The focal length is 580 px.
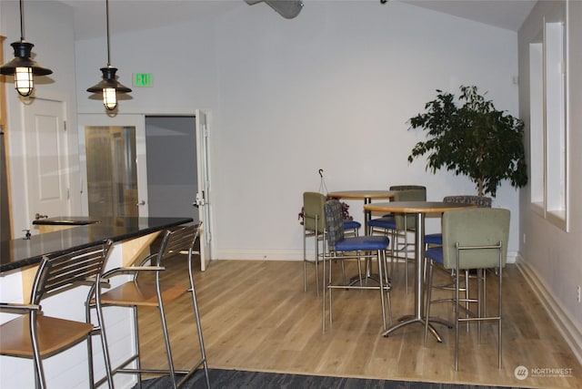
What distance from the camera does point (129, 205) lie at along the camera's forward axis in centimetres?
760

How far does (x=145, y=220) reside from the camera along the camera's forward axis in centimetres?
384

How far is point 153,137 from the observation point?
1048cm

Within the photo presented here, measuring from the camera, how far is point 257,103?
791 cm

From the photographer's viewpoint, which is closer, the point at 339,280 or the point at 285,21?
the point at 339,280

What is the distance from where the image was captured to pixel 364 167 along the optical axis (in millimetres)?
7652

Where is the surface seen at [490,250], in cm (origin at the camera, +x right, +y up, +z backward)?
(132, -37, -380)

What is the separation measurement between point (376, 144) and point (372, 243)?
324 cm

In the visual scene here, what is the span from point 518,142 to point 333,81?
2504 mm

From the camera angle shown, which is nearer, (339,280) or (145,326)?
(145,326)

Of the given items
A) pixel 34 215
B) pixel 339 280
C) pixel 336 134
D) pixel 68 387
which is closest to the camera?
pixel 68 387

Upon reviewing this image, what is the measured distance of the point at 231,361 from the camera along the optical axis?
3.98 meters

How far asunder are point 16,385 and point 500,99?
639cm

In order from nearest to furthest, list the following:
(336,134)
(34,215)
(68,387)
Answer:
1. (68,387)
2. (34,215)
3. (336,134)

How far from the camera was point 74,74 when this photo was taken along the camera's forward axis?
611cm

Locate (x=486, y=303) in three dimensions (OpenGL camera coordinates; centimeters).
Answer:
(179, -100, -526)

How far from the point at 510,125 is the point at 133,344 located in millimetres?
5003

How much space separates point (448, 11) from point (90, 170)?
5.02 metres

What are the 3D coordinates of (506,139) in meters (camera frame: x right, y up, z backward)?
(2.44, 0.62, -6.51)

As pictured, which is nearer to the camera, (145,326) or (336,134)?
(145,326)

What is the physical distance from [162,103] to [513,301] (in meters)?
5.03

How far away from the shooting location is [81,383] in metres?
3.11

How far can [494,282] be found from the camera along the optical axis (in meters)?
6.27
